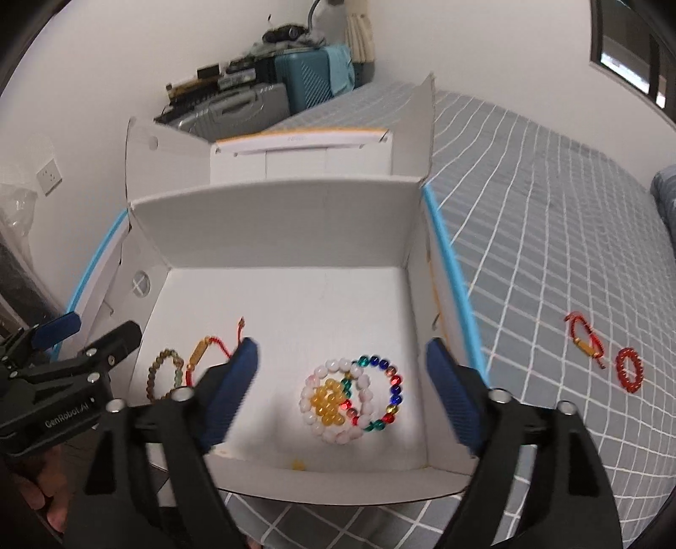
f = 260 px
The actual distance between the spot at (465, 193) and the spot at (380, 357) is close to 369 millimeters.
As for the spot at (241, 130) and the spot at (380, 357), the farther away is the spot at (241, 130).
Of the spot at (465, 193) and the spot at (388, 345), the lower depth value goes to the spot at (388, 345).
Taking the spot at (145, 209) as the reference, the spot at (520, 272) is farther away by 76 millimeters.
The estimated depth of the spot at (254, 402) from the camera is 214 millimeters.
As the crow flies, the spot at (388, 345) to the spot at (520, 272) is 227 millimeters.
